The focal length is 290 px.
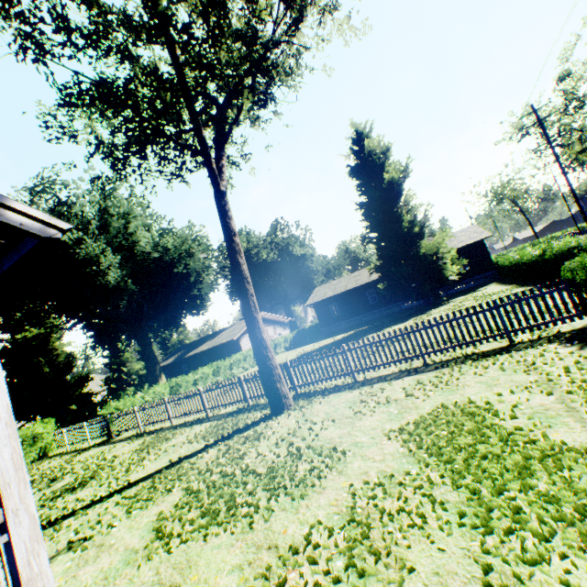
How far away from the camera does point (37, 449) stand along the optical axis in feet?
62.1

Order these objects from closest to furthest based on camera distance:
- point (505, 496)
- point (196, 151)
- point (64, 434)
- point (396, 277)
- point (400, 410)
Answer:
point (505, 496) → point (400, 410) → point (196, 151) → point (64, 434) → point (396, 277)

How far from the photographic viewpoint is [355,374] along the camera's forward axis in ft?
35.7

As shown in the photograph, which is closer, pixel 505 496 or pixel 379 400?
pixel 505 496

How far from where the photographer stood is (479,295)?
74.5ft

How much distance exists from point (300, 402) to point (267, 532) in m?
6.39

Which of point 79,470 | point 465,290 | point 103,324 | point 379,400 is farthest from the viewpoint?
point 103,324

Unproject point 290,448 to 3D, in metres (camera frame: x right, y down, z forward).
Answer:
(-0.08, 3.64, 6.87)

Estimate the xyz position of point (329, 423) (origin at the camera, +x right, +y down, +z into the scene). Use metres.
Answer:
(0.94, 3.36, 7.59)

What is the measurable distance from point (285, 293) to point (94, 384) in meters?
52.9

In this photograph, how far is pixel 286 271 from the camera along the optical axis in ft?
171

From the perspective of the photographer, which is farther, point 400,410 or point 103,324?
point 103,324

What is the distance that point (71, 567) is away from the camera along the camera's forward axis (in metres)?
5.16

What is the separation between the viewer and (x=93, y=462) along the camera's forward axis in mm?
12555

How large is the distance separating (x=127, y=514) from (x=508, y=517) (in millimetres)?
7058

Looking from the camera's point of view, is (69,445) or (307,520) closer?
(307,520)

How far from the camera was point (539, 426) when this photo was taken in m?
4.46

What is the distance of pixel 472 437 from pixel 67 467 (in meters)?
16.9

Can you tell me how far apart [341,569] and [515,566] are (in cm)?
169

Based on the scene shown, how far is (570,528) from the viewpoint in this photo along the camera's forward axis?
2781 mm

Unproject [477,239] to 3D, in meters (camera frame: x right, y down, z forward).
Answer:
(18.39, -5.36, 29.34)

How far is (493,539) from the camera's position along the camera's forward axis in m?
2.94

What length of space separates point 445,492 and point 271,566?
2363 mm
